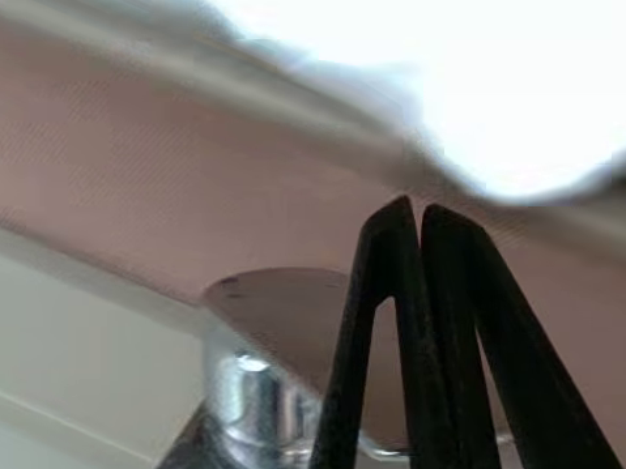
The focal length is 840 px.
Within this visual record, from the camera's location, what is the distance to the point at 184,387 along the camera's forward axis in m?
0.343

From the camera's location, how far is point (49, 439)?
0.333m

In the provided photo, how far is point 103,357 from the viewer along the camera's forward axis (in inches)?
13.84

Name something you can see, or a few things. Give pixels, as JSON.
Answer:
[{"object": "chrome faucet", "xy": [262, 388]}]

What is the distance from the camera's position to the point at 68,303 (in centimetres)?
36.2
